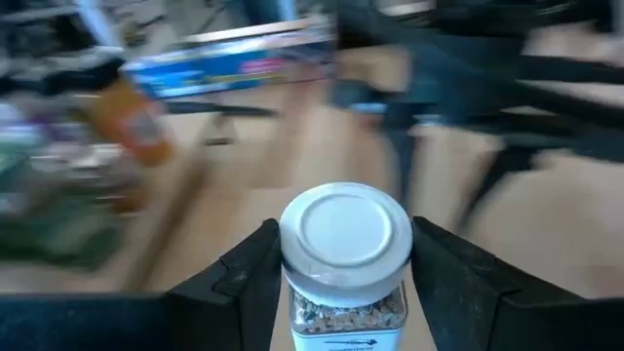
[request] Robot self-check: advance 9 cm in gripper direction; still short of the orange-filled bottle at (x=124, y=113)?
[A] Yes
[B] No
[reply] A
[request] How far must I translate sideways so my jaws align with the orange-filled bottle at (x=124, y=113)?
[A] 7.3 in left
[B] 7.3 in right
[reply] A
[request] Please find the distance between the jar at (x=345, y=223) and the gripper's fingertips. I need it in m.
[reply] 0.016 m
